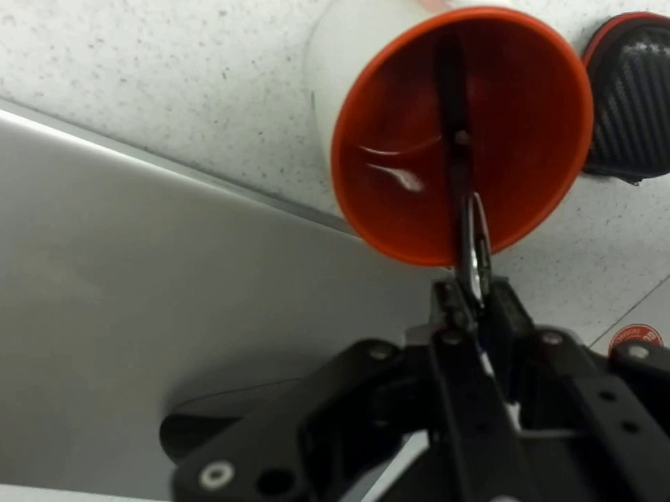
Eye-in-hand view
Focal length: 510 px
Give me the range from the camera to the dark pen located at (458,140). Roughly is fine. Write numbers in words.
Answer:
Six inches
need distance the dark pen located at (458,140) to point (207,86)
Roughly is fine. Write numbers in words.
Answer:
Five inches
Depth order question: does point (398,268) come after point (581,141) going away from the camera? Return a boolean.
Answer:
True
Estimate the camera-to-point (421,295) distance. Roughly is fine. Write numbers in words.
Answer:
Eleven inches
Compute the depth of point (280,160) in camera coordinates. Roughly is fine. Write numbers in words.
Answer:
Ten inches
